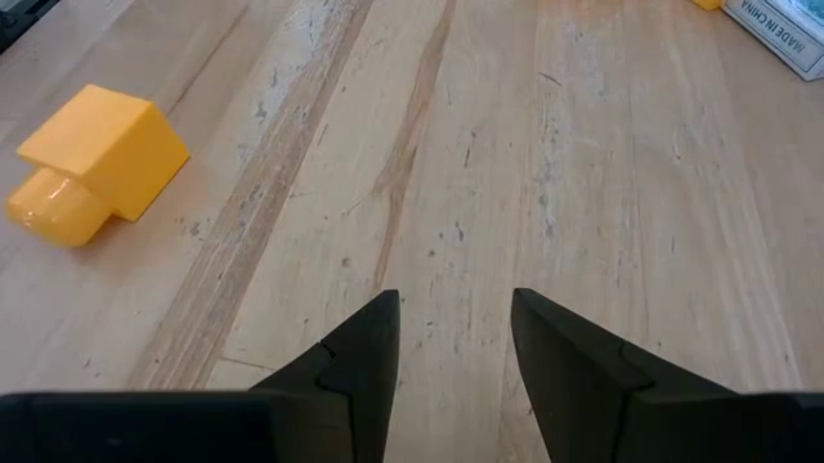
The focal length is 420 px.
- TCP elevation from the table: 3.6 centimeters
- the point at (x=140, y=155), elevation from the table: 2.0 centimeters
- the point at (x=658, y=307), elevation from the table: 0.0 centimeters
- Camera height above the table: 13.9 centimeters
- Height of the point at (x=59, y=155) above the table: 3.1 centimeters
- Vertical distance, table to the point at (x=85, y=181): 2.7 centimeters
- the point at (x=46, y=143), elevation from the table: 3.1 centimeters
